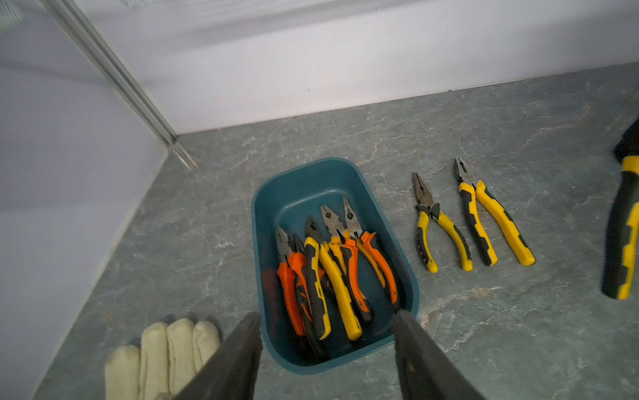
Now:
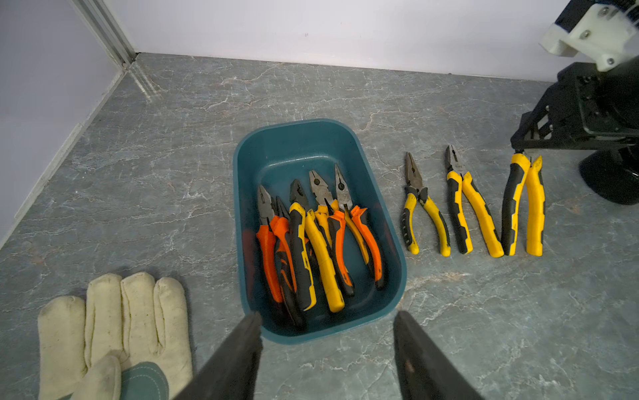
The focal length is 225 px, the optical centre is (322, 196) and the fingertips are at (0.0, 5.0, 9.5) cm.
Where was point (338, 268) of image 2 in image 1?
[354, 295]
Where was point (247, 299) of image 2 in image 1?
[268, 333]
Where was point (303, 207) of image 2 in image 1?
[316, 240]
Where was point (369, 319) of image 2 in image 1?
[388, 341]
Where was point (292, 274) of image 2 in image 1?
[309, 305]
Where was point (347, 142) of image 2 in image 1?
[351, 175]
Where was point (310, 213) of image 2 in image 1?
[323, 245]
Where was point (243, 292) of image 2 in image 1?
[264, 326]
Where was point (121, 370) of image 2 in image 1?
out of view
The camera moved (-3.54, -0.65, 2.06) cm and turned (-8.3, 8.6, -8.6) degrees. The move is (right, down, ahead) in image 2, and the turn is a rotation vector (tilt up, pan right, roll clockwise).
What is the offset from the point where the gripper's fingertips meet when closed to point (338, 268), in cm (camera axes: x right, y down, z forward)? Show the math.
Match in image 1: (354, 295)
Lens distortion: small
Corrected for the turn = (354, 295) rotated by (8.3, -8.6, 8.6) degrees = (307, 259)
Shift in x = 307 − 338 = -31 px
Pixels from centre = 307 − 322 = -15 px
Depth = (focal length × move right − pixels from centre × move ahead) / shift = (225 × (-3.54) − (-15) × 2.06) / (-31) = (-796.5 − (-30.9)) / (-31) = -765.6 / (-31) = 24.7 cm
Right of the camera ≈ 1.8 cm
Down from the camera ≈ 7.3 cm
From the fingertips = (right, down, depth) − fingertips = (1.8, 7.3, 24.7) − (0.0, 5.0, 9.5) = (1.8, 2.3, 15.2) cm
Is that point where the fingertips would close? no
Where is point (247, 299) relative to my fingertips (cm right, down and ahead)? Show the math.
Match in image 1: (268, 333)
Lens distortion: small
Corrected for the turn = (268, 333) rotated by (8.3, -8.6, 8.6) degrees = (219, 286)
Shift in x = 219 − 247 = -28 px
Pixels from centre = 219 − 322 = -103 px
Depth = (focal length × move right − pixels from centre × move ahead) / shift = (225 × (-3.54) − (-103) × 2.06) / (-28) = (-796.5 − (-212.18)) / (-28) = -584.32 / (-28) = 20.9 cm
Right of the camera ≈ -7.0 cm
Down from the camera ≈ 8.9 cm
From the fingertips = (right, down, depth) − fingertips = (-7.0, 8.9, 20.9) − (0.0, 5.0, 9.5) = (-7.0, 3.9, 11.4) cm
Is that point where the fingertips would close? no
